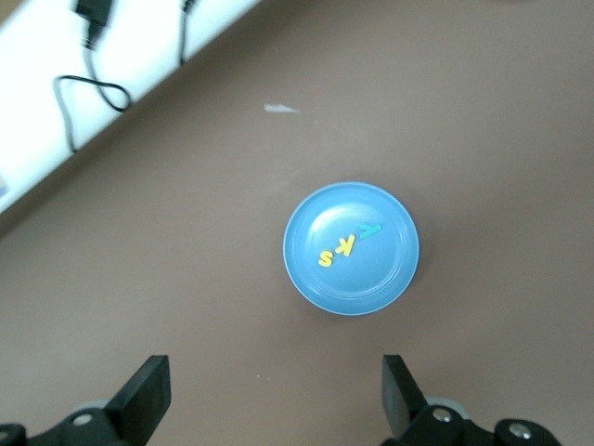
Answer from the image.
What's the image-vertical offset of the blue plate @ column 351, row 237 from the gripper's line in the wrist camera?

1.4 centimetres up relative to the gripper axis.

The blue plate @ column 351, row 237, left of the hand or right of it?

Pretty sure it's right.

How deep is the blue plate @ column 351, row 237 relative to the fingertips, in the gripper's pointing direction?

About 37.7 centimetres, forward only.

